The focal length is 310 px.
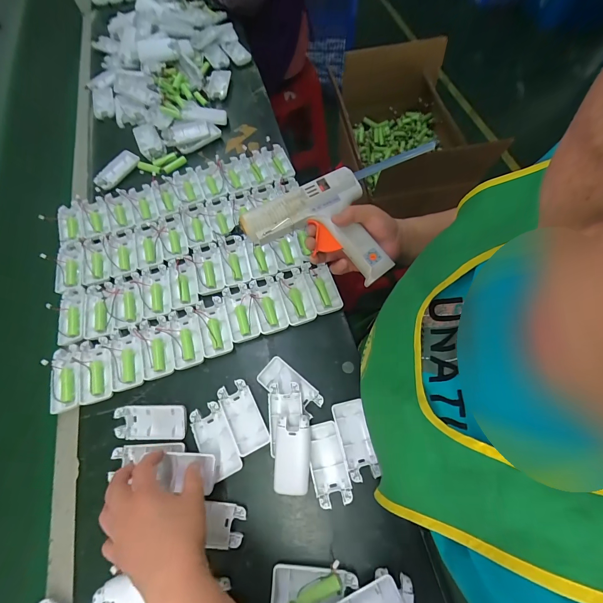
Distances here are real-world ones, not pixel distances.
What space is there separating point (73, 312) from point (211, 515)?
0.381m

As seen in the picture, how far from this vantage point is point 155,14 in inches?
33.63

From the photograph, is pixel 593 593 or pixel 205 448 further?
pixel 205 448

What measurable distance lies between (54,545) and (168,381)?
228 mm

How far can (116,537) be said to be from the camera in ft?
0.976

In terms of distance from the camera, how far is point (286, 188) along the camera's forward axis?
0.599m

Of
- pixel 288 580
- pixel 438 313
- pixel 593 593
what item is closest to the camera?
pixel 593 593

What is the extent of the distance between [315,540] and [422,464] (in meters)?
0.208

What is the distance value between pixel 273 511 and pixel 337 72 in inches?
88.18

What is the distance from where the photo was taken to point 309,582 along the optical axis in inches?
13.61

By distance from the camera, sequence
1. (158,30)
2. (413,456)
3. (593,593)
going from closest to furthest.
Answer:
1. (593,593)
2. (413,456)
3. (158,30)

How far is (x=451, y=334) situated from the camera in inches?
11.20

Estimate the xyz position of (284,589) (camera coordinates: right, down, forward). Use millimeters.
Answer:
(-19, 328, 349)

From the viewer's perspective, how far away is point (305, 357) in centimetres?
46.6

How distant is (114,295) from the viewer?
0.514 meters

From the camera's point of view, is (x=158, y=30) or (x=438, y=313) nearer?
(x=438, y=313)

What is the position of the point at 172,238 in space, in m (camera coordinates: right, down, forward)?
(-0.238, -0.116, 0.565)

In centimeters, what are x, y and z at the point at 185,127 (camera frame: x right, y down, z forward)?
(-25.4, -38.1, 67.4)

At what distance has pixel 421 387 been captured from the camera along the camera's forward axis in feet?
0.912

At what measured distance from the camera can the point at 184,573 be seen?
26.6 cm

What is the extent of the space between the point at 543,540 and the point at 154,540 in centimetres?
29.9

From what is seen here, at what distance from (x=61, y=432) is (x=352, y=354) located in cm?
43.1

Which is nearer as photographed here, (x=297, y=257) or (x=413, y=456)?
(x=413, y=456)
